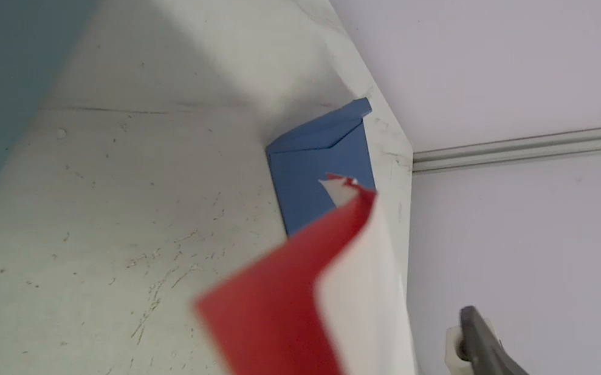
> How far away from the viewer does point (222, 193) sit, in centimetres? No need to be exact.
31 cm or so.
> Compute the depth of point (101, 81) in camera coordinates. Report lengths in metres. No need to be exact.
I'd say 0.25 m.
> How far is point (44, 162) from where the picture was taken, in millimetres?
It's about 223 mm away.
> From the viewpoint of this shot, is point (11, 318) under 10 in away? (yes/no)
Yes
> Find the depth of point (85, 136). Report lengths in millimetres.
Point (85, 136) sits about 240 mm away.
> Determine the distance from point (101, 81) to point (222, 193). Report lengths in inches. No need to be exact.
Approximately 4 in.
